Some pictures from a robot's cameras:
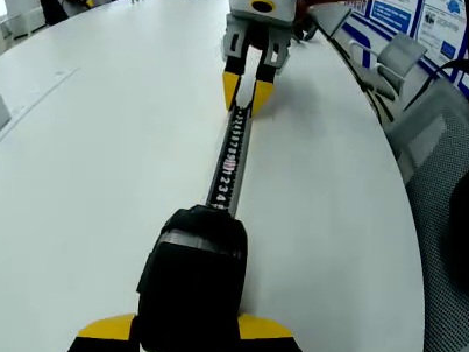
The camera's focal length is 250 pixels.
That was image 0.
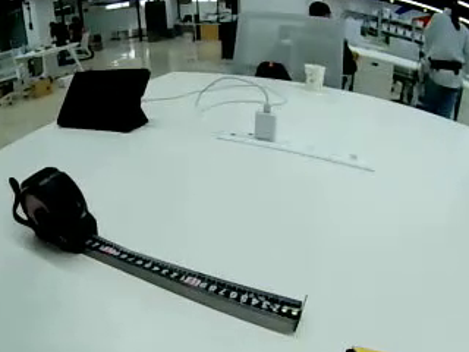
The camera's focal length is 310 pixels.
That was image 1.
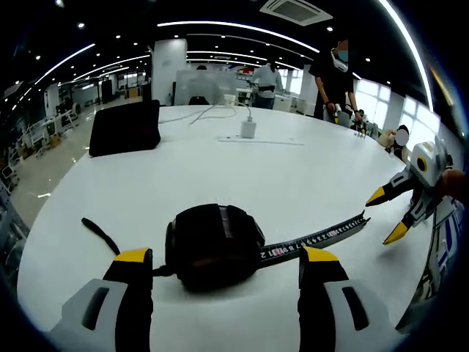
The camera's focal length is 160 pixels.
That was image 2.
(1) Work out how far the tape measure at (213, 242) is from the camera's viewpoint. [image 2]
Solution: approx. 10 centimetres
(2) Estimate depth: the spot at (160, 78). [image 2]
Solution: approx. 349 centimetres
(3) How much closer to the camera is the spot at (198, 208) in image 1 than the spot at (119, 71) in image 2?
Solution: 293 centimetres
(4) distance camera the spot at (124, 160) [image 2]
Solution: approx. 32 centimetres
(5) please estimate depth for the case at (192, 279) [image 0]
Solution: approx. 9 centimetres
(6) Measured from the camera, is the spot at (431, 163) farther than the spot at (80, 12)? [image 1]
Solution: no
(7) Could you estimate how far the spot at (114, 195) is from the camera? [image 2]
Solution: approx. 23 centimetres
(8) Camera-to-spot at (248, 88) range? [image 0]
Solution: approx. 38 centimetres
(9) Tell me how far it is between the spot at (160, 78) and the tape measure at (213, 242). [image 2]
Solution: approx. 494 centimetres
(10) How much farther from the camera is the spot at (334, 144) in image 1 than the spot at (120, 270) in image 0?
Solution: 41 centimetres
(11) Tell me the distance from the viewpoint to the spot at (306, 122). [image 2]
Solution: approx. 87 centimetres
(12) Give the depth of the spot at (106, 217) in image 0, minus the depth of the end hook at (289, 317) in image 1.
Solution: -4 centimetres
